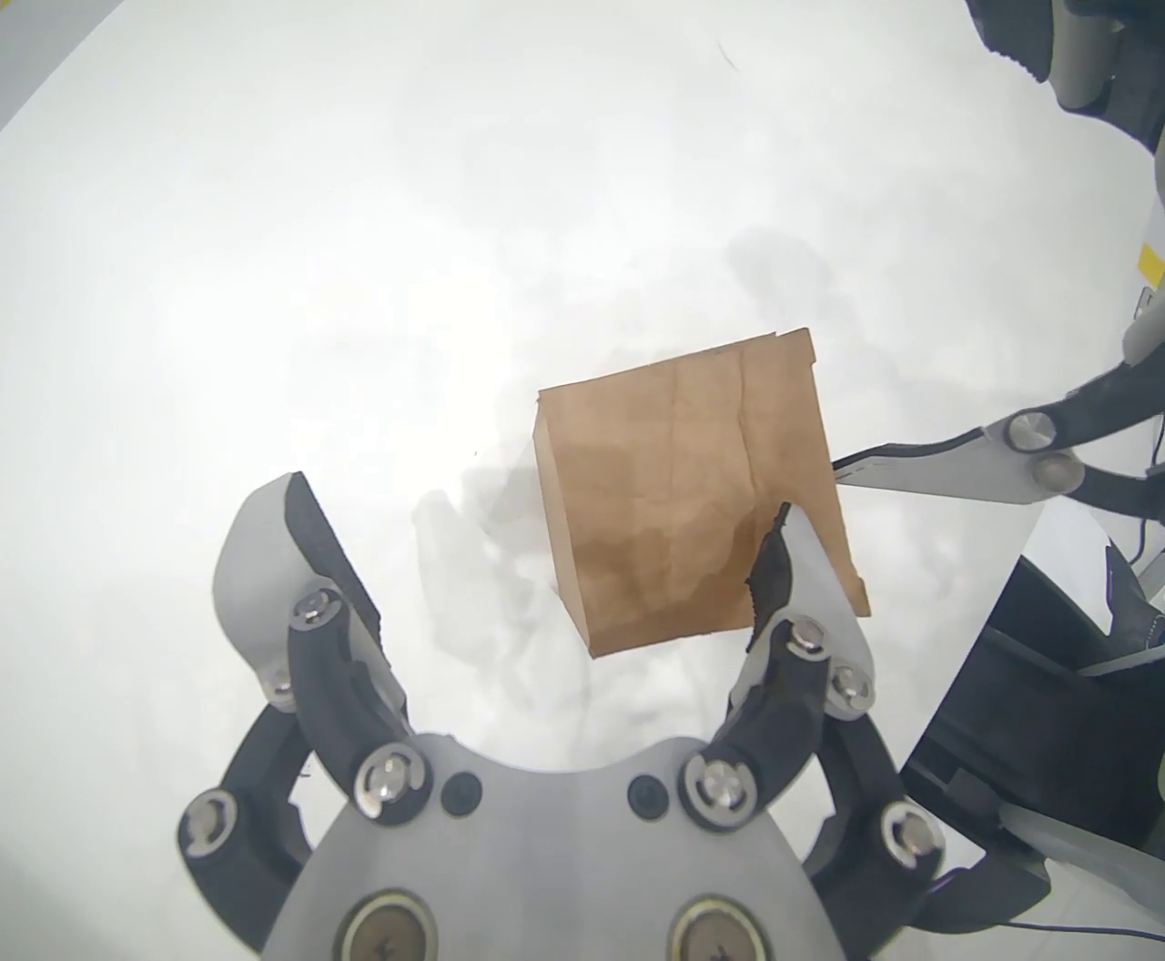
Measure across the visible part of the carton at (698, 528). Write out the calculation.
Actual size ≈ 8.3 cm
Edges: (662, 361), (721, 630)
Apparent size = √((721 - 662)² + (630 - 361)²) = 275 px
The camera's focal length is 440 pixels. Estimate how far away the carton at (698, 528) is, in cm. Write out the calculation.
Distance from the camera = focal length · actual size / apparent size = 440 · 8.3 / 275 = 13.3 cm
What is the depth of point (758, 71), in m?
0.229
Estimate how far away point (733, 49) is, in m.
0.228
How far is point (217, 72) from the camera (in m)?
0.199
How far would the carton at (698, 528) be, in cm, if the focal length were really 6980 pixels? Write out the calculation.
Distance from the camera = focal length · actual size / apparent size = 6980 · 8.3 / 275 = 210.7 cm
